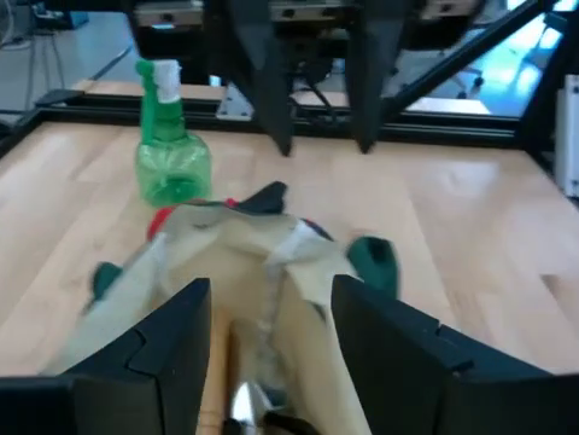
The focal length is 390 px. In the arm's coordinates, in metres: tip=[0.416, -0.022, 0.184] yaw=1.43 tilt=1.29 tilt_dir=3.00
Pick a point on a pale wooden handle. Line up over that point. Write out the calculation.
Pale wooden handle: pixel (214, 393)
Spot straight below the gripper: below the picture
Offset right in the picture ~ -0.018 m
Offset up in the picture ~ 0.039 m
Picture right, in the arm's axes = (cos(yaw), sin(yaw)) = (cos(1.43), sin(1.43)) = (0.140, 0.990)
Picture up, in the arm's axes = (-sin(yaw), cos(yaw)) = (-0.990, 0.140)
Move = offset right * picture right + offset up * picture up = -0.018 * (0.140, 0.990) + 0.039 * (-0.990, 0.140) = (-0.041, -0.012) m
Goal = tip + move = (0.416, -0.022) + (-0.041, -0.012) = (0.375, -0.034) m
Length of the move = sqrt((-0.041)**2 + (-0.012)**2) = 0.043 m
Lined up before the move (within 0.02 m)? 0.043 >= 0.02, so no
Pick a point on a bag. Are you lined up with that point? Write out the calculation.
Bag: pixel (270, 260)
Spot straight below the gripper: below the picture
Offset right in the picture ~ 0.013 m
Offset up in the picture ~ 0.088 m
Picture right, in the arm's axes = (cos(yaw), sin(yaw)) = (cos(1.43), sin(1.43)) = (0.140, 0.990)
Picture up, in the arm's axes = (-sin(yaw), cos(yaw)) = (-0.990, 0.140)
Move = offset right * picture right + offset up * picture up = 0.013 * (0.140, 0.990) + 0.088 * (-0.990, 0.140) = (-0.085, 0.025) m
Goal = tip + move = (0.416, -0.022) + (-0.085, 0.025) = (0.331, 0.003) m
Length of the move = sqrt((-0.085)**2 + 0.025**2) = 0.089 m
Lined up (within 0.02 m)? 0.089 >= 0.02, so no
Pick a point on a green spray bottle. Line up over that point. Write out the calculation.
Green spray bottle: pixel (174, 152)
Spot straight below the gripper: below the picture
Offset right in the picture ~ -0.073 m
Offset up in the picture ~ 0.311 m
Picture right, in the arm's axes = (cos(yaw), sin(yaw)) = (cos(1.43), sin(1.43)) = (0.140, 0.990)
Picture up, in the arm's axes = (-sin(yaw), cos(yaw)) = (-0.990, 0.140)
Move = offset right * picture right + offset up * picture up = -0.073 * (0.140, 0.990) + 0.311 * (-0.990, 0.140) = (-0.318, -0.029) m
Goal = tip + move = (0.416, -0.022) + (-0.318, -0.029) = (0.098, -0.051) m
Length of the move = sqrt((-0.318)**2 + (-0.029)**2) = 0.319 m
Lined up before the move (within 0.02 m)? 0.319 >= 0.02, so no
